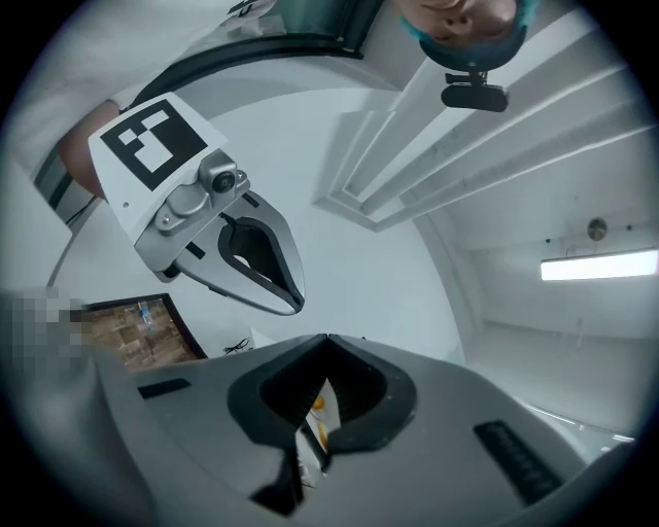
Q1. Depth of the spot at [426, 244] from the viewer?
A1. 168.2 centimetres.

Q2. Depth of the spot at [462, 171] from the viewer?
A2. 138.0 centimetres.

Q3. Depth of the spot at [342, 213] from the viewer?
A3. 133.1 centimetres.

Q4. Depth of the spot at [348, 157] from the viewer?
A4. 88.8 centimetres.

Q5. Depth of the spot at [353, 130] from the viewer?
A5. 63.5 centimetres.

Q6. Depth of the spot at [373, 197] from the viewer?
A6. 120.5 centimetres.

